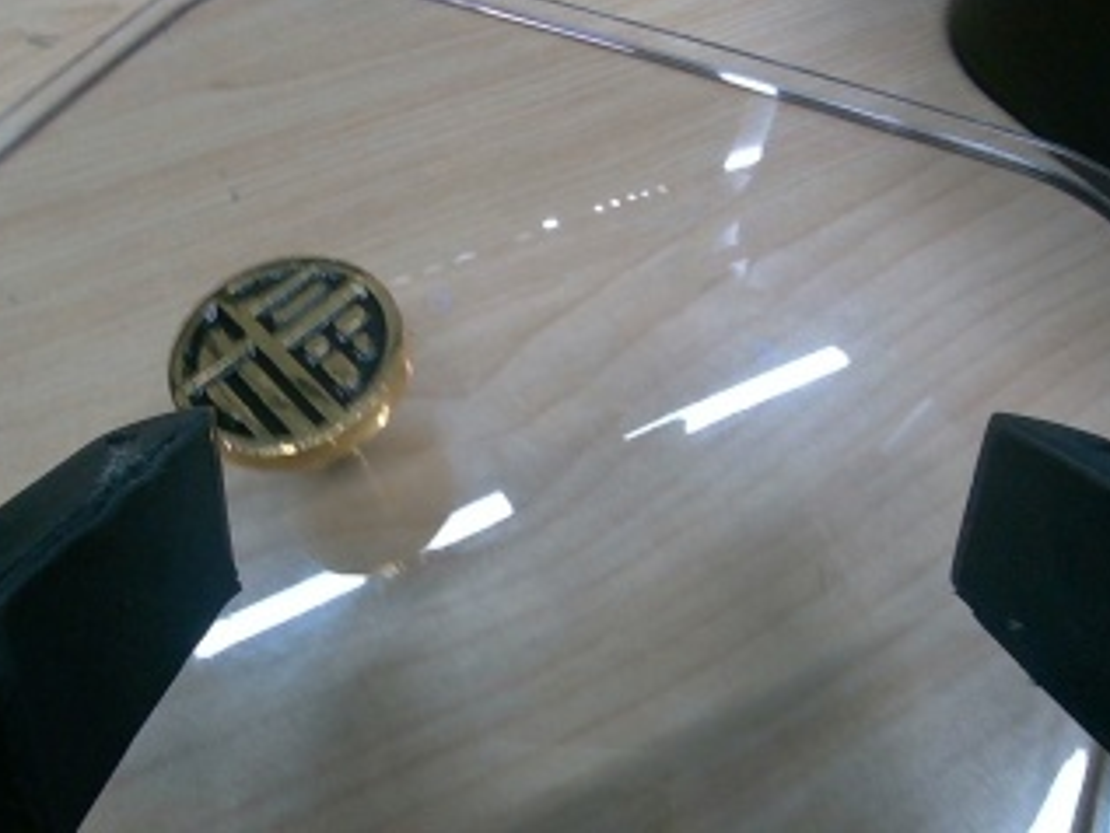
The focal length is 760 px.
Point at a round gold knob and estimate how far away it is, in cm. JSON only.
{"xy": [288, 351], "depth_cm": 10.4}
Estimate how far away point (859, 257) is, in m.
0.148
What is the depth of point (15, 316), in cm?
15.5
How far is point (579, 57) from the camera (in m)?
0.184
